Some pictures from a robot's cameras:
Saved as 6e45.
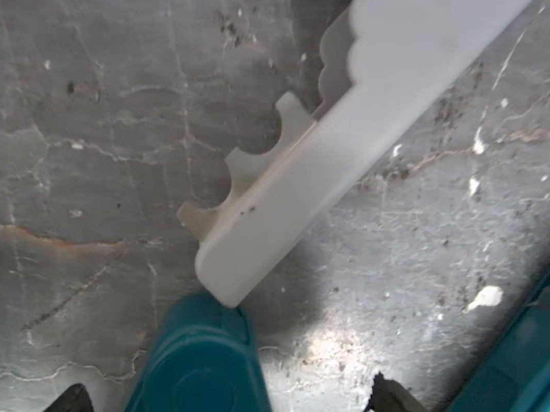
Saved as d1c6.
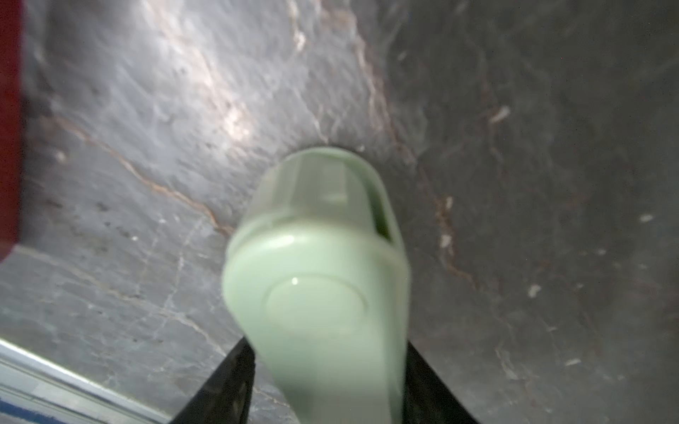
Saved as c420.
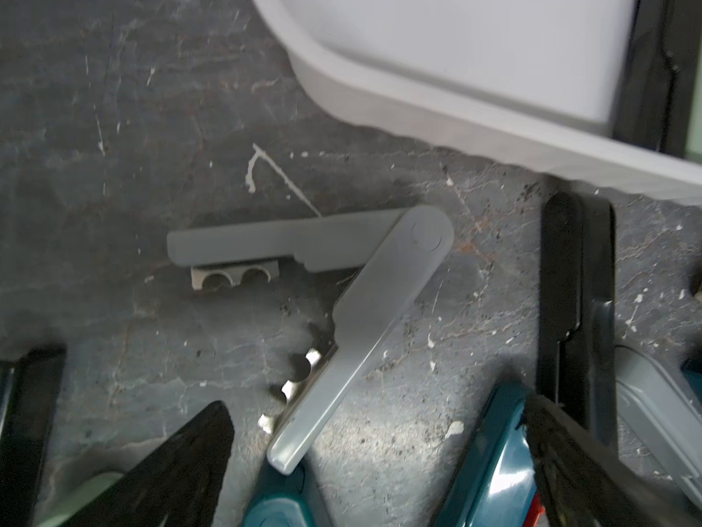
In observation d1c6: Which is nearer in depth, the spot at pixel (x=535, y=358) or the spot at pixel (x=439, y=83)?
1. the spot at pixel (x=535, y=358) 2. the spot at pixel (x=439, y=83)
2

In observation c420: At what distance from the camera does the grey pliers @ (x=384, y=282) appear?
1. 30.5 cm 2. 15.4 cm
2

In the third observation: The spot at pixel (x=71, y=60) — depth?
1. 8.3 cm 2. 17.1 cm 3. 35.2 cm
2

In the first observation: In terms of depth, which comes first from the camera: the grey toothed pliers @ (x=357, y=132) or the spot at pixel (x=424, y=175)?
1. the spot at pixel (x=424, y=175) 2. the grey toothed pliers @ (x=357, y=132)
2

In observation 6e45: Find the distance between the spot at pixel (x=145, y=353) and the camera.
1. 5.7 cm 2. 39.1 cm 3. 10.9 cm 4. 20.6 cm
3

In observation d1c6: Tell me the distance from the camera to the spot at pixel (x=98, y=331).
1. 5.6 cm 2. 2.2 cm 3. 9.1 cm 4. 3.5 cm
3

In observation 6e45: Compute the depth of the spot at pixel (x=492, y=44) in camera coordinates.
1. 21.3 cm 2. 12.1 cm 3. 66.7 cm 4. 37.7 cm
2

